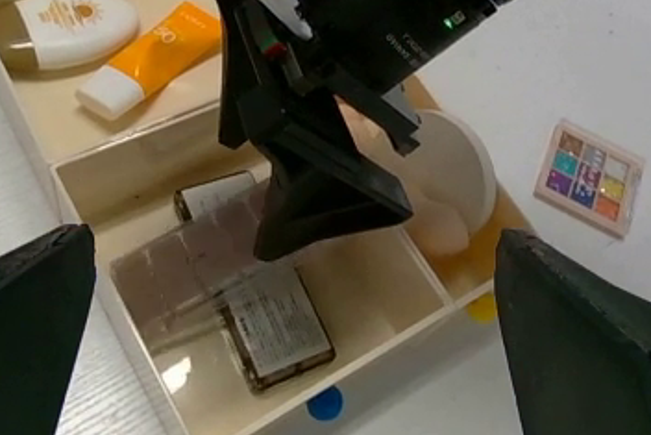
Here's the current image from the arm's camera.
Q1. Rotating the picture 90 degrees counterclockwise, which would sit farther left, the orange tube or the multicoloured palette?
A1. the orange tube

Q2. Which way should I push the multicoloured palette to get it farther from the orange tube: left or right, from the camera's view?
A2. right

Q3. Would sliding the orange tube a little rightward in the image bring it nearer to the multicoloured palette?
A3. yes

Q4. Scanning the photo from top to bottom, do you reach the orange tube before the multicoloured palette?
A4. yes

